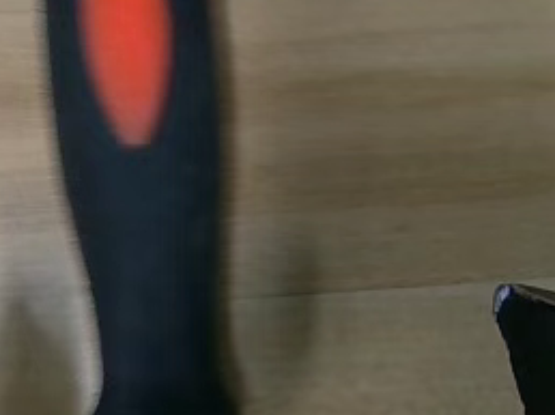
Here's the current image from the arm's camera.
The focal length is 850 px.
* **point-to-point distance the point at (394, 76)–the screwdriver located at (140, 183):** 4.8 cm
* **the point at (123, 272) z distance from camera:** 12.0 cm
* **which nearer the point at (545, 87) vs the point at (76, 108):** the point at (76, 108)
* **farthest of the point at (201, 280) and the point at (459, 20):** the point at (459, 20)
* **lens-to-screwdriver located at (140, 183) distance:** 12.1 cm
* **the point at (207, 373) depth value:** 12.2 cm
